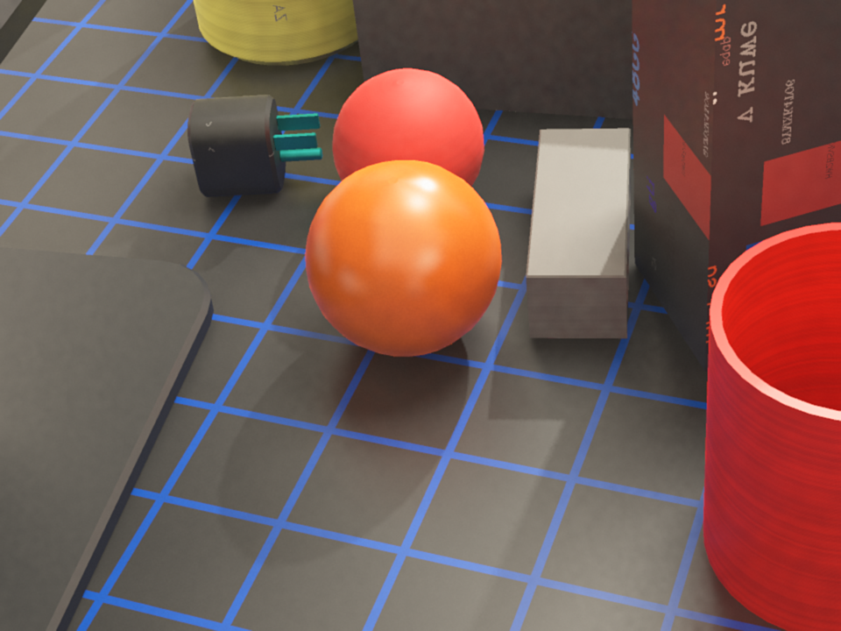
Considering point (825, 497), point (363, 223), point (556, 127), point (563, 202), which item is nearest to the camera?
point (825, 497)

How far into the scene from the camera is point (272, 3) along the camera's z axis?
685mm

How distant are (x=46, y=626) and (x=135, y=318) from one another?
5.29 inches

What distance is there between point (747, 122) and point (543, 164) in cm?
12.2

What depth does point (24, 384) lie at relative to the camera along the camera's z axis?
22.18 inches

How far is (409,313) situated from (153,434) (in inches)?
3.78

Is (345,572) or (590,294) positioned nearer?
(345,572)

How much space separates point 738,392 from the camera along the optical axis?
42.7 centimetres

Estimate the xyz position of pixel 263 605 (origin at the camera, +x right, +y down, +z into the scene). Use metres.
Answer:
(-0.048, 0.088, 0.495)

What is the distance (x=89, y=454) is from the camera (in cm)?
53.5

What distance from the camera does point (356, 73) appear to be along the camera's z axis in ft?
2.307

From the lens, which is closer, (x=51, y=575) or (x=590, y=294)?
(x=51, y=575)

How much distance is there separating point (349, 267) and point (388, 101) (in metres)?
0.087

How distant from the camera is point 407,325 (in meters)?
0.533

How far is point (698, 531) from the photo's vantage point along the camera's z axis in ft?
1.641

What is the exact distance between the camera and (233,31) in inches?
27.60

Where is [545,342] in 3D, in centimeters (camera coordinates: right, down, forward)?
(4.3, 0.9, 56.9)

